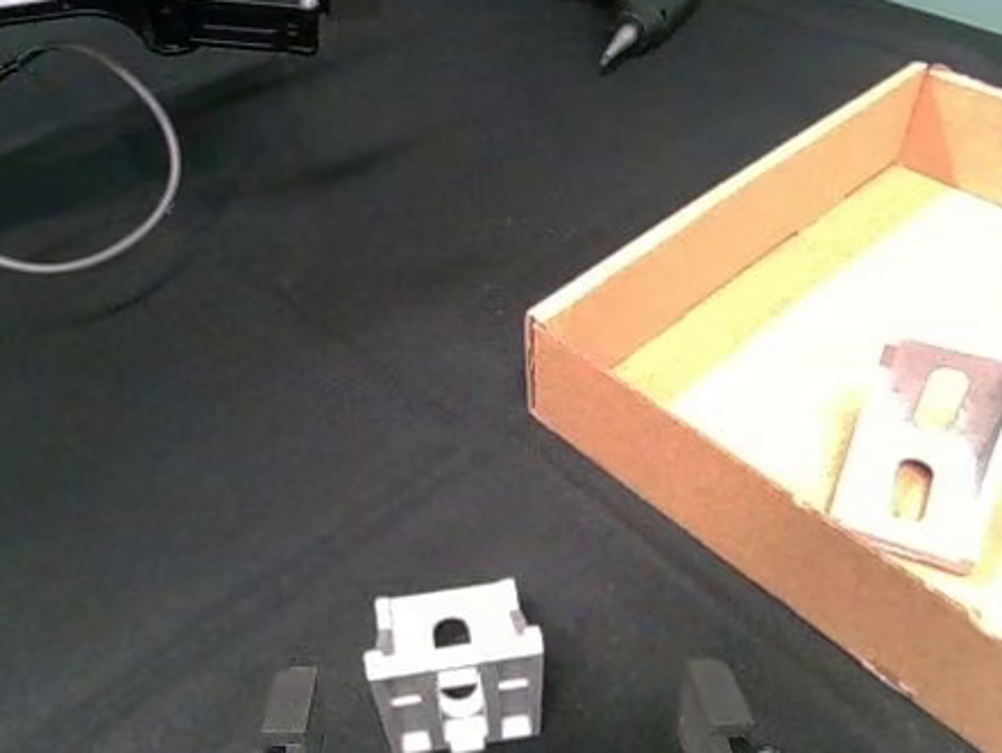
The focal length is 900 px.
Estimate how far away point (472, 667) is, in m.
0.17
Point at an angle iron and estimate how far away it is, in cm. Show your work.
Pixel: (454, 667)
Edge pixels: (368, 684), (543, 657)
Apparent span = √((543 − 368)² + (684 − 657)²) = 177 px
Actual span ≈ 3.5 cm
Distance from the camera = focal length × actual span / apparent span = 900 × 3.5 / 177 = 17.8 cm
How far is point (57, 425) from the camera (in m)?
0.28
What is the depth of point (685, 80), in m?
0.41
